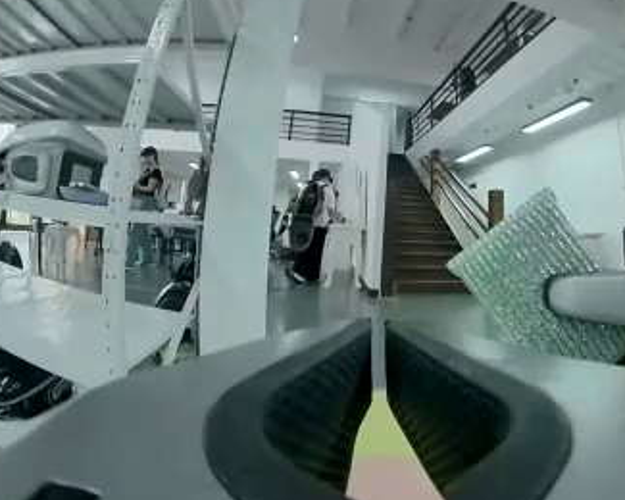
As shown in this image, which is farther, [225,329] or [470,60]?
[470,60]

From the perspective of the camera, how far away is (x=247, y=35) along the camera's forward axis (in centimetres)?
105.7

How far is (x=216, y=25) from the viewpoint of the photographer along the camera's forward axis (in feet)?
3.42

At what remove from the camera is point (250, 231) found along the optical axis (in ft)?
3.79

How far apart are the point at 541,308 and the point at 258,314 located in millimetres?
1190

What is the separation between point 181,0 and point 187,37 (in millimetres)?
137

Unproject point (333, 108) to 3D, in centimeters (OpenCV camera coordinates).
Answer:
(38.2, -310.5, 589.5)

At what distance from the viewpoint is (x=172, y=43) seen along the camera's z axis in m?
1.19

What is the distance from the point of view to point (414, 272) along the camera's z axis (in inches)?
129.42

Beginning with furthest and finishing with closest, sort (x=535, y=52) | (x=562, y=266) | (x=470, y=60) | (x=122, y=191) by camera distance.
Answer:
(x=470, y=60), (x=535, y=52), (x=122, y=191), (x=562, y=266)

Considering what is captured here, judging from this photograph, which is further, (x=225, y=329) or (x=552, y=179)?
(x=552, y=179)

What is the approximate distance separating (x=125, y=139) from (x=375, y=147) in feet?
9.74

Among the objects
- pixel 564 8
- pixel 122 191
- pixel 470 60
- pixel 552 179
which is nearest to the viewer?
pixel 122 191

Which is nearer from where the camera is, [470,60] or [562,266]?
[562,266]

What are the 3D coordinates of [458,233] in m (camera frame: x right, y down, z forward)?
(2.098, -0.177, 3.858)

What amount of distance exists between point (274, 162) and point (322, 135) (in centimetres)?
523.5

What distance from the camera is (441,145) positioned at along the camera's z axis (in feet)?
14.78

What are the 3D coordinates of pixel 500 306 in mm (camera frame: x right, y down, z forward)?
(115, 41, 160)

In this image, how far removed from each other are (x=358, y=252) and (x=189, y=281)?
251.2 centimetres

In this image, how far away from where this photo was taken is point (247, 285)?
3.895 ft

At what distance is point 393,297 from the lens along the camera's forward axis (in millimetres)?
3100

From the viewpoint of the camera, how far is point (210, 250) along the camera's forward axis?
113.4 centimetres

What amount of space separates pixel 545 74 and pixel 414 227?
2.59 metres
